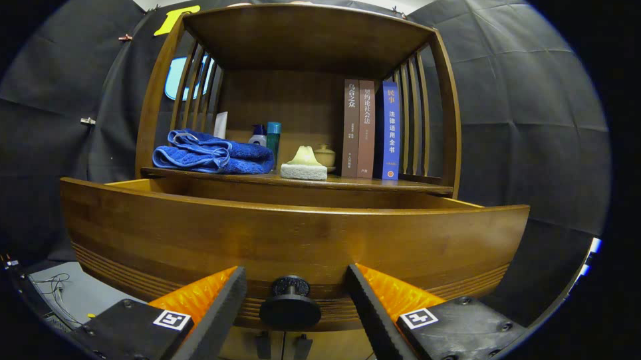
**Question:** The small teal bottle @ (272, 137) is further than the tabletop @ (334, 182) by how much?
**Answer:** About 24.0 cm

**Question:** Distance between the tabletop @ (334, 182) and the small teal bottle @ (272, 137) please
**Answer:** About 30.6 cm

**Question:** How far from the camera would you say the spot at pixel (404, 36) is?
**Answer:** About 34.9 cm

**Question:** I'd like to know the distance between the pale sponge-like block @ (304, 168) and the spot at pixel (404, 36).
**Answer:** About 40.6 cm

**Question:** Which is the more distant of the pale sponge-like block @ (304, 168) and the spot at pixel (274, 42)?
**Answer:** The spot at pixel (274, 42)

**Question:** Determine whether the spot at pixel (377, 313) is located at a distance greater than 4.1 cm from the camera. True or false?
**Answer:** True

